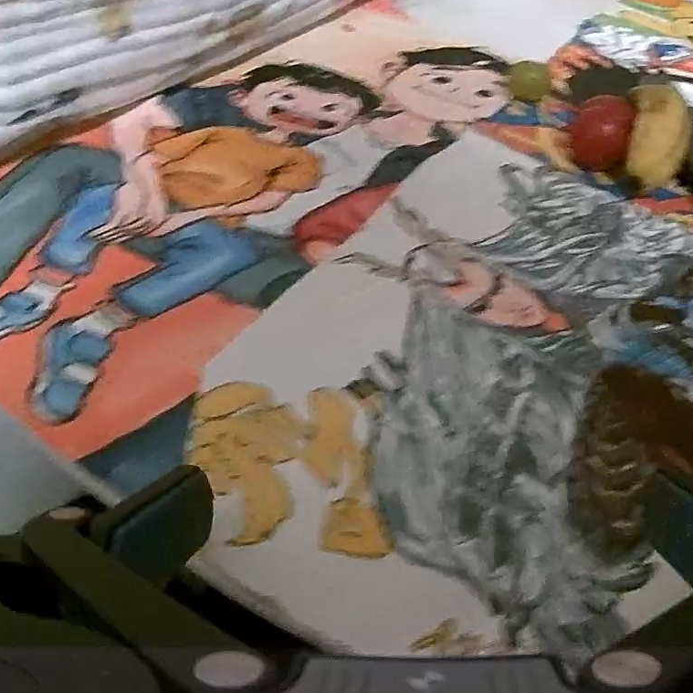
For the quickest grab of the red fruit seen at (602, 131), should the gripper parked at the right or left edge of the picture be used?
Right.
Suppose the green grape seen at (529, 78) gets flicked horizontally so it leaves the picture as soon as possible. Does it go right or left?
Right.
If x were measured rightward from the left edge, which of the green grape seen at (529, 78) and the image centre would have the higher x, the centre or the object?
The object.
